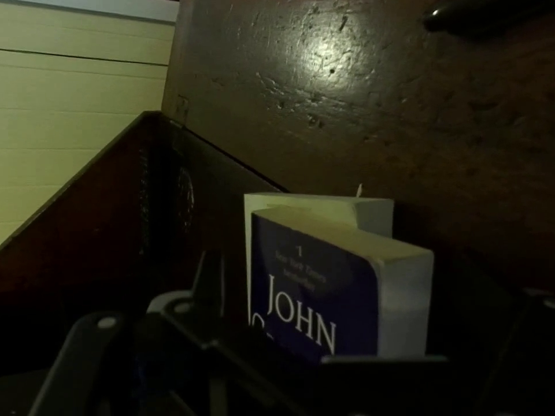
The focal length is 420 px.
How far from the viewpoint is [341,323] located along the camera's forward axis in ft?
0.590

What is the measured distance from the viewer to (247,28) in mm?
366

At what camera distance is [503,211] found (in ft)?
0.565

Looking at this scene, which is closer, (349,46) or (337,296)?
(337,296)

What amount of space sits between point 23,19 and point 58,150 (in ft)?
0.910

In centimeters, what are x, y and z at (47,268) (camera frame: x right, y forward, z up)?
(-32.2, 58.1, -8.5)

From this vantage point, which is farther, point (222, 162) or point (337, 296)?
point (222, 162)

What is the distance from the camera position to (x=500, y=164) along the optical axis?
17.3 centimetres

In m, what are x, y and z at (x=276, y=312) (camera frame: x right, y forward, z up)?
(-0.001, 0.224, -0.055)

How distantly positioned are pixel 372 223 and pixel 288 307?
5.9 centimetres

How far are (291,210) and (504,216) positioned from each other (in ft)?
0.352

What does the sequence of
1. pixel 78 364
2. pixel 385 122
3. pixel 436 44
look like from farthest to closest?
pixel 385 122
pixel 436 44
pixel 78 364

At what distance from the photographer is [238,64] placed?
0.378 meters

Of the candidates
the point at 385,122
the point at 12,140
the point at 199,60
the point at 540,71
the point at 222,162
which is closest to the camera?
the point at 540,71

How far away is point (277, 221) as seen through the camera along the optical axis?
0.719 feet

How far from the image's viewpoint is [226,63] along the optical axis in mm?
400

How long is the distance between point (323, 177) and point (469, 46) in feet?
0.372

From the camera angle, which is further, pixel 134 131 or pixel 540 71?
pixel 134 131

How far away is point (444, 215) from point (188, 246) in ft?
1.177

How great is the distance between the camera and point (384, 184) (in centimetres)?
22.8

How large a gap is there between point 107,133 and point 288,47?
82.1 centimetres

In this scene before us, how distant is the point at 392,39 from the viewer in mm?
223

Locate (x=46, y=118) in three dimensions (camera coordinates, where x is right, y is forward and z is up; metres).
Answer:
(-0.519, 0.936, 0.202)
